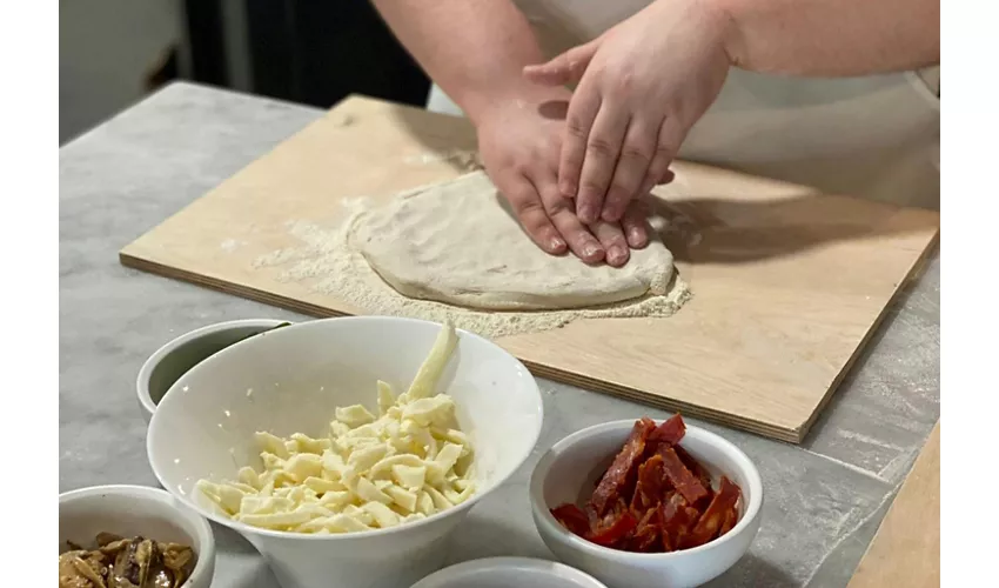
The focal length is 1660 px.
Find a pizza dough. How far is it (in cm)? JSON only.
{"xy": [489, 255], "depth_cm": 121.8}
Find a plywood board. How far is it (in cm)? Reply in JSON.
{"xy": [719, 245], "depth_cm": 124.8}
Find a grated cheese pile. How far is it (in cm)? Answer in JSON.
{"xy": [360, 465], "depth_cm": 89.3}
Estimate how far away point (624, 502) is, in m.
0.91
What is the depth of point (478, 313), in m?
1.17
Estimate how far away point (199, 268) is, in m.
1.21
